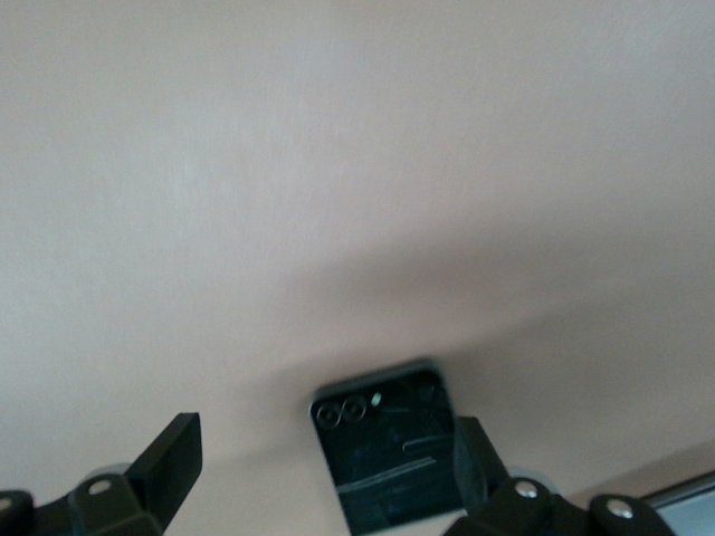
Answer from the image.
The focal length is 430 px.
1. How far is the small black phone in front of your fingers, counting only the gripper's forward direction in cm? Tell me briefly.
5.4 cm more.
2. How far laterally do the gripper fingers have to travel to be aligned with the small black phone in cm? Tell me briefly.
Looks like 2.3 cm to the right.
